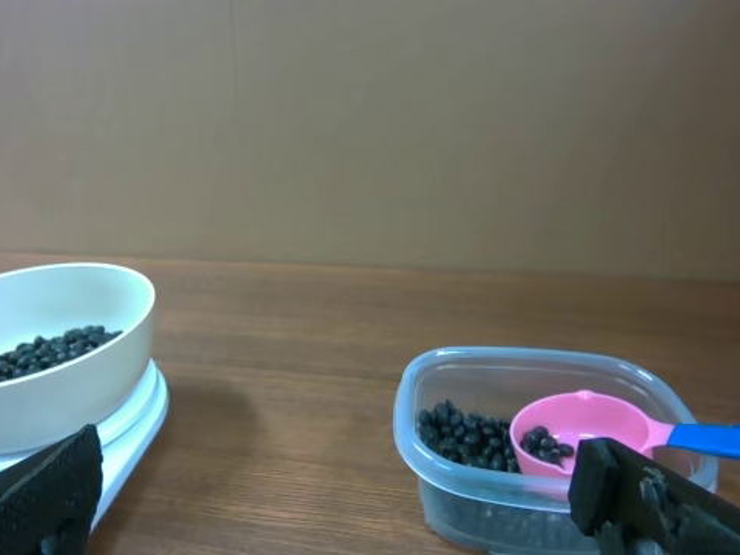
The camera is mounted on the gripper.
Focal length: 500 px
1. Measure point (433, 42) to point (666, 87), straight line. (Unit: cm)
Roughly 24.3 cm.
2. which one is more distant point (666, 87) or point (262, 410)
Point (666, 87).
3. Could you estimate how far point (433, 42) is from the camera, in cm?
Roughly 52.5 cm.
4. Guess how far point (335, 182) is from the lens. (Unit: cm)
Roughly 59.9 cm.
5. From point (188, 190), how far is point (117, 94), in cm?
Roughly 13.6 cm.
